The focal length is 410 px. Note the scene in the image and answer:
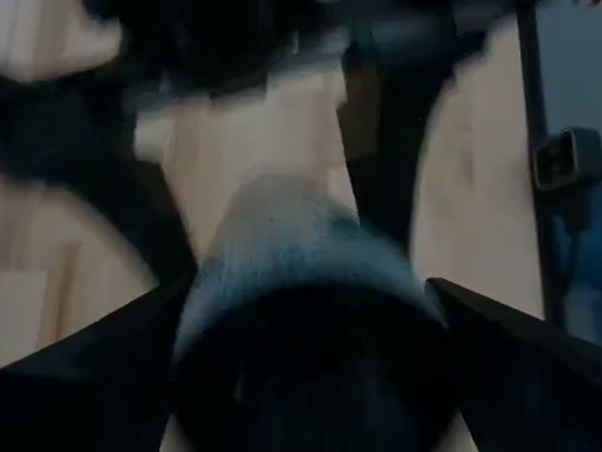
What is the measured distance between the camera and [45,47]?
14.35 inches

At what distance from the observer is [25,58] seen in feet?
1.182

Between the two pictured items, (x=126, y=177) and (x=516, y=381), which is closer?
(x=516, y=381)

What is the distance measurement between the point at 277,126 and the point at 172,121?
96 millimetres

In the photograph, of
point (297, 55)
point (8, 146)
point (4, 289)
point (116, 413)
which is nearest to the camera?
point (116, 413)

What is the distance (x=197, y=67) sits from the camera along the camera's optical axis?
0.115m

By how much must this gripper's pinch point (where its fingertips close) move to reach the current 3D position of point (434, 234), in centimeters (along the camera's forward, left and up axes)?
(26.0, -11.4, 1.3)

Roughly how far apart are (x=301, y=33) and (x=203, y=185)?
10.03 inches

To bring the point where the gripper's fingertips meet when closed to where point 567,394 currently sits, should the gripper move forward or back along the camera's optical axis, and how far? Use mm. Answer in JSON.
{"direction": "back", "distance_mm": 46}

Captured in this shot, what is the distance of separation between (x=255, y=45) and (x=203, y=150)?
0.848 ft

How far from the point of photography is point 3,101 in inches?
3.87

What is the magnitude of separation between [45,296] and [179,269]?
265mm

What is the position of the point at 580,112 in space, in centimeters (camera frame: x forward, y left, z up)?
(42.9, -28.6, 11.7)

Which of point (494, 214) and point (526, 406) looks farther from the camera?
point (494, 214)

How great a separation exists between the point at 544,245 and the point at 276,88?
11.25 inches

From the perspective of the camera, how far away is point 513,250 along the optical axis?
375mm

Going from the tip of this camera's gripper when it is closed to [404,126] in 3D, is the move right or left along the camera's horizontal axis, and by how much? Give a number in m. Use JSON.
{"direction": "right", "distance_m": 0.024}

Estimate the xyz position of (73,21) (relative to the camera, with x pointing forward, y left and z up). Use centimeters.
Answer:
(37.3, 21.6, 19.3)

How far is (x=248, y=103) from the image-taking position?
375mm

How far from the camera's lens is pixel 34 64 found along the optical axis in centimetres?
36.0

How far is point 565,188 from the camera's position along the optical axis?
364 mm

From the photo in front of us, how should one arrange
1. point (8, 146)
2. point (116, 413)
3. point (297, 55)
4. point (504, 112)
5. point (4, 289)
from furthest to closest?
point (504, 112), point (4, 289), point (297, 55), point (8, 146), point (116, 413)

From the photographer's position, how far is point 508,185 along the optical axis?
0.387 meters

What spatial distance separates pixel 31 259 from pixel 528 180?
17.67 inches

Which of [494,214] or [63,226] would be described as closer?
[63,226]

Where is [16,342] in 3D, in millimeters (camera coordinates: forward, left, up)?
(313, 229, -93)

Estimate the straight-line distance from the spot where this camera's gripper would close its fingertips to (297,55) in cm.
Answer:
7.2
